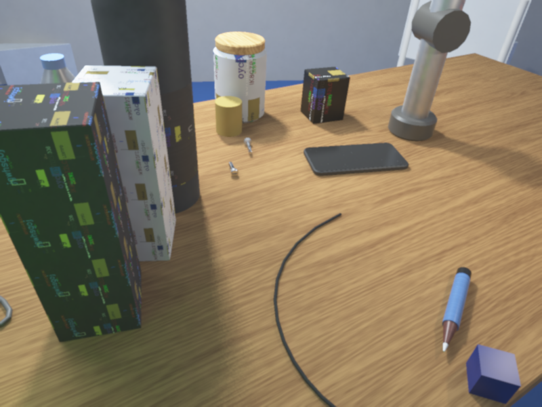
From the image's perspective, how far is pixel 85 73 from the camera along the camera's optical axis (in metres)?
0.349

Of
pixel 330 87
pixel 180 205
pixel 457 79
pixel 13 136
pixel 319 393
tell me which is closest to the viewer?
pixel 13 136

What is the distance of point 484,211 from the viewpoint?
0.530m

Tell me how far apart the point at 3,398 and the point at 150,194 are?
197 mm

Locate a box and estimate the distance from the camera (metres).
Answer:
[324, 94], 0.683 metres

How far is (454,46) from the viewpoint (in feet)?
1.934

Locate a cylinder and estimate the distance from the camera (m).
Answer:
[228, 116], 0.636 m

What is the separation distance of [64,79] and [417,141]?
556 mm

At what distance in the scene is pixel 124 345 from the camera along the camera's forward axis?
350 millimetres

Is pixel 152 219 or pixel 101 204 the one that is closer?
pixel 101 204

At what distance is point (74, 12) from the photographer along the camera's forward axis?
2.445 meters

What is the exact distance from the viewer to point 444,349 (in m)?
0.353

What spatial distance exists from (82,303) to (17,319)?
90 mm

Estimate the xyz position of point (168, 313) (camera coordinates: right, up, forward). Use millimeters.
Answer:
(-98, -104, 379)

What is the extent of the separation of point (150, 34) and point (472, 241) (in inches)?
16.66

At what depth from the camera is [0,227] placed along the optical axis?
0.461 meters

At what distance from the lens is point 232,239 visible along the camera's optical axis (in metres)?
0.465

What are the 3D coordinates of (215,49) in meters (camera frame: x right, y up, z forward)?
(-0.090, 0.252, 0.651)

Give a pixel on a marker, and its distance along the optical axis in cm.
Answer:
(455, 304), 38.5 cm

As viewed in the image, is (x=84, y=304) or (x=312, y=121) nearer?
(x=84, y=304)
